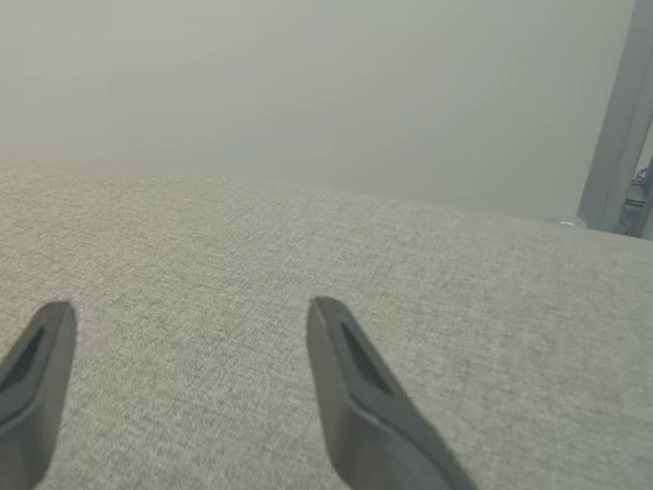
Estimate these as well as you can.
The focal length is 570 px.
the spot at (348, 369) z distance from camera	9 centimetres
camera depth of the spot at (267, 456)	13 centimetres
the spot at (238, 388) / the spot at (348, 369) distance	6 centimetres
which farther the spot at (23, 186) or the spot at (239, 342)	The spot at (23, 186)
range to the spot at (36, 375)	8 centimetres
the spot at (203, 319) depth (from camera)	17 centimetres
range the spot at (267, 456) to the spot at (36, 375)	7 centimetres
